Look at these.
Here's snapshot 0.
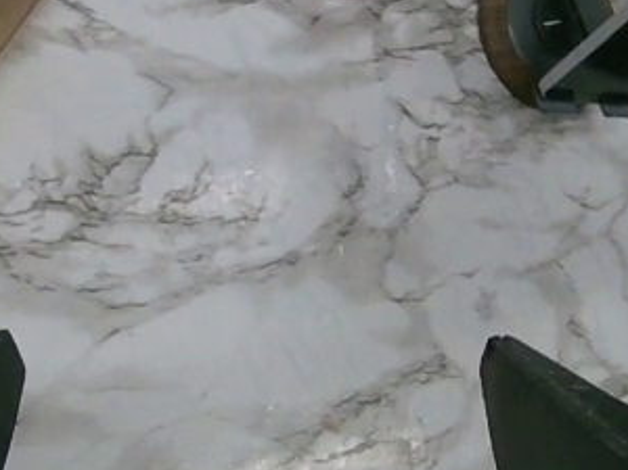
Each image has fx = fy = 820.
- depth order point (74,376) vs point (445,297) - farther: point (445,297)
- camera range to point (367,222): 0.404 m
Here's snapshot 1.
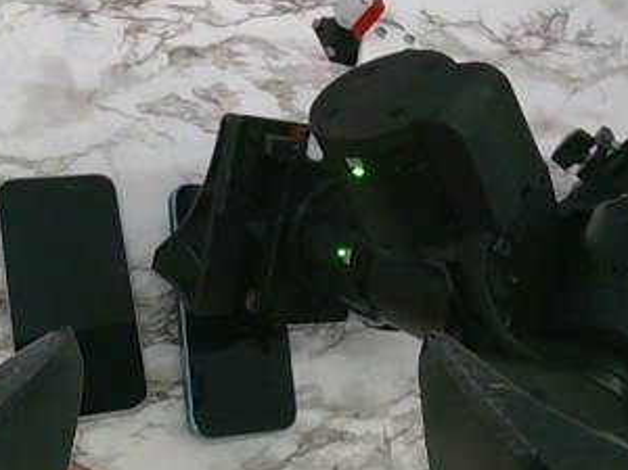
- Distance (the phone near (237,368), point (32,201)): 0.156 m
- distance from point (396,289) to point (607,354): 0.091 m
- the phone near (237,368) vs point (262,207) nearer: point (262,207)
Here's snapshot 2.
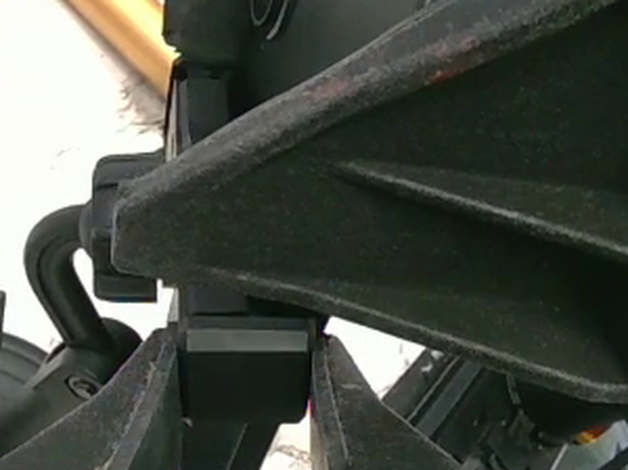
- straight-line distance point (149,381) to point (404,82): 0.055 m
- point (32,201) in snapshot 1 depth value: 0.476 m
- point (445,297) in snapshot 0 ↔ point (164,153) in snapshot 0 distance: 0.159 m
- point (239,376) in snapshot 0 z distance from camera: 0.369 m
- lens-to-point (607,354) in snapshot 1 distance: 0.279 m
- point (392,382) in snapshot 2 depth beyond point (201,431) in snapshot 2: 0.303 m
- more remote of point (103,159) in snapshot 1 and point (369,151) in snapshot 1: point (103,159) in snapshot 1
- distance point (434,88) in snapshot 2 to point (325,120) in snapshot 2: 0.014 m
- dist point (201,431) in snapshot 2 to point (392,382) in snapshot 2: 0.313 m
